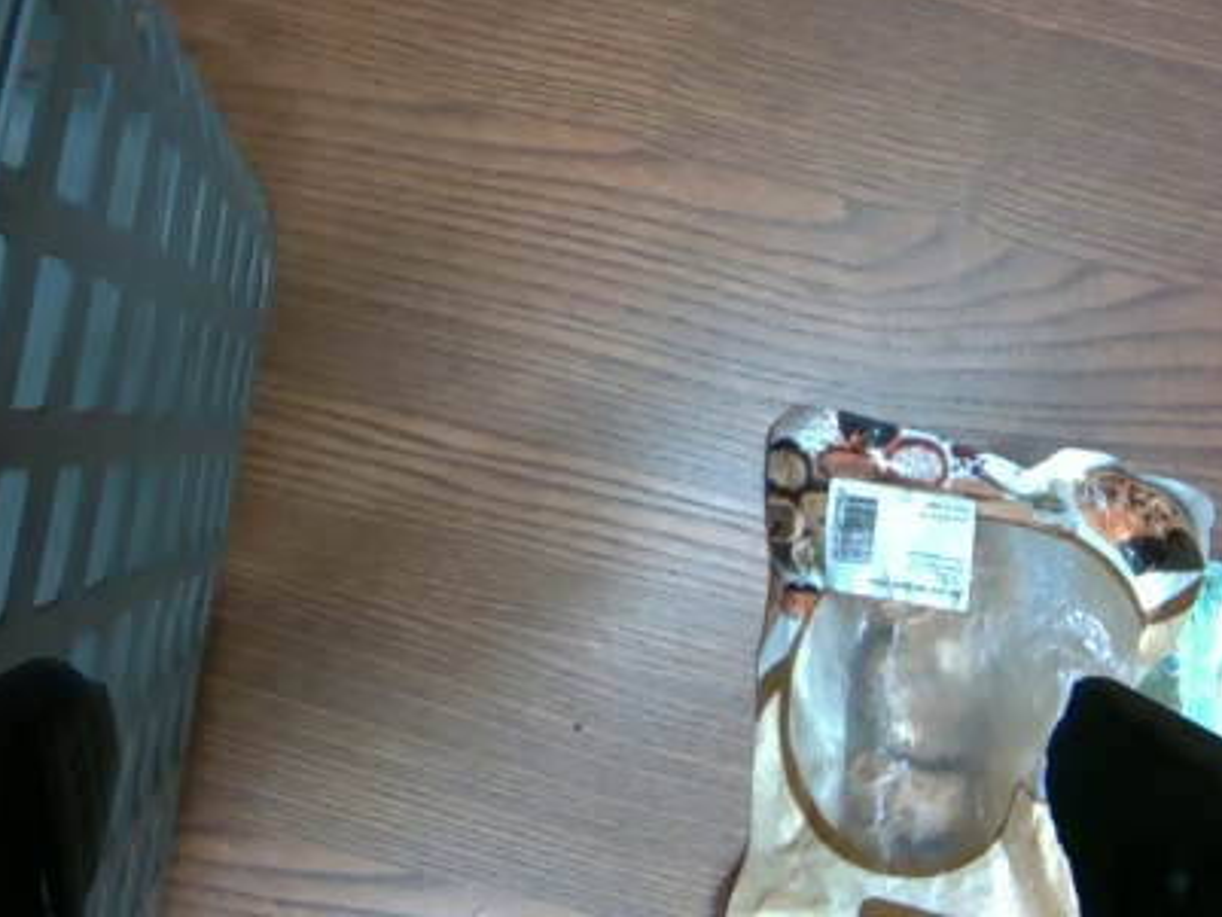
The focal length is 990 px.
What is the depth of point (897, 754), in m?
0.342
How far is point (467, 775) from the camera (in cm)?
36.7
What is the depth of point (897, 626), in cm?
34.3
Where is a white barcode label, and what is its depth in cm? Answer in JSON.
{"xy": [897, 531], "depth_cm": 34.1}
